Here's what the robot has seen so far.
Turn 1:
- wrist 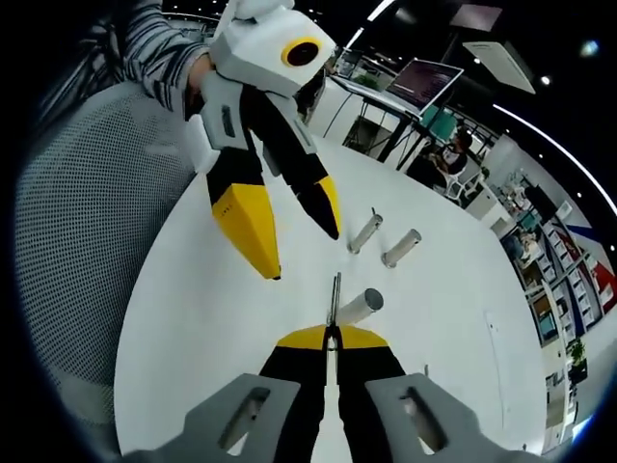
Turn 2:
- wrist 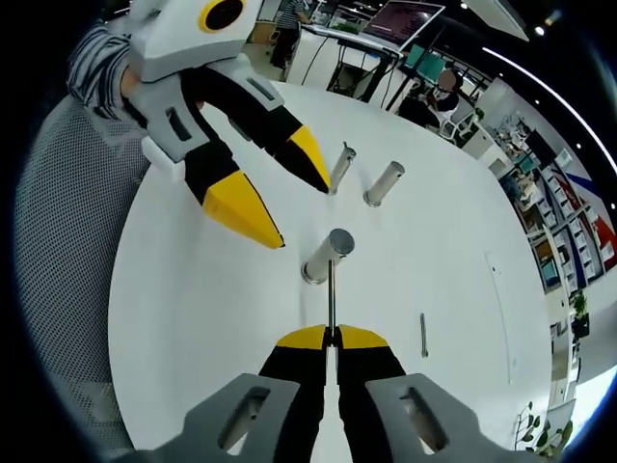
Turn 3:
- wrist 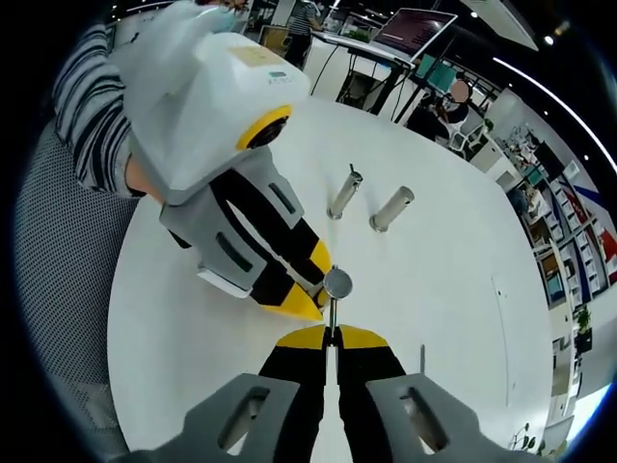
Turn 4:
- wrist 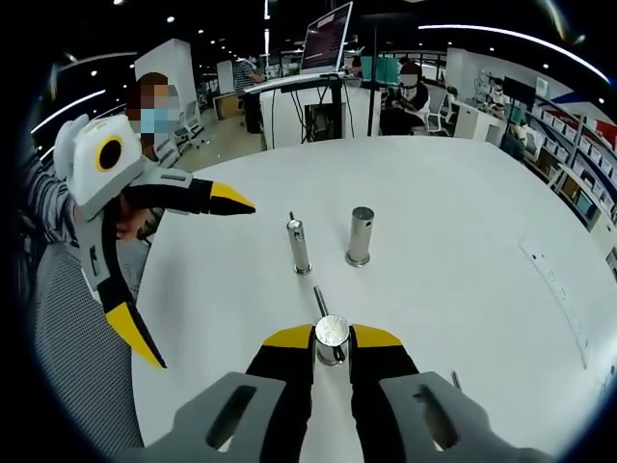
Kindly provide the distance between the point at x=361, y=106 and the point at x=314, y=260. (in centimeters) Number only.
196.7

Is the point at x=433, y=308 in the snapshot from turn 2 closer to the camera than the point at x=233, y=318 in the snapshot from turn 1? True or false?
false

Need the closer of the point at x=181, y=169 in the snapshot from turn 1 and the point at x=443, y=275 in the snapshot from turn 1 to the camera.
point at x=181, y=169 in the snapshot from turn 1

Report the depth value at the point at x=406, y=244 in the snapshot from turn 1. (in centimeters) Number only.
25.0

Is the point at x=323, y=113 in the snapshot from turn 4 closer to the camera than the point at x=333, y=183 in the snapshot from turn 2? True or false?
false

